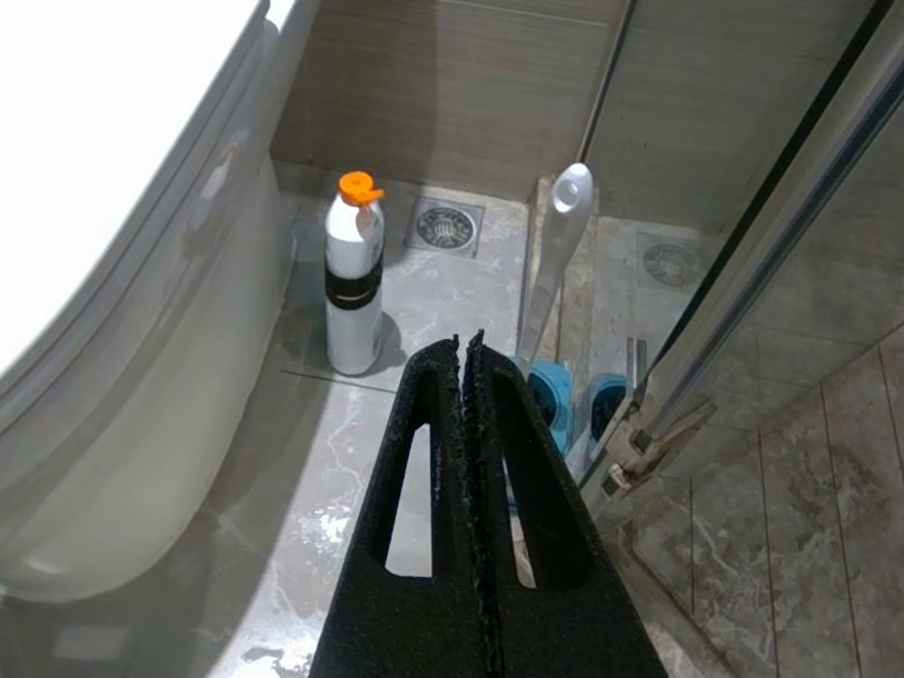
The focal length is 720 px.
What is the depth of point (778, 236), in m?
0.289
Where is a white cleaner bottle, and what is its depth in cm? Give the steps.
Position in the image: (355, 288)
Endpoints: (324, 272), (381, 272)
Size in the image = 381 − 324 = 57 px
Actual size ≈ 5.2 cm
Distance = focal length × actual size ÷ size in the image = 720 × 5.2 ÷ 57 = 65.7 cm
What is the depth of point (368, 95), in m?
0.845
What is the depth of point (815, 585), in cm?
64.3
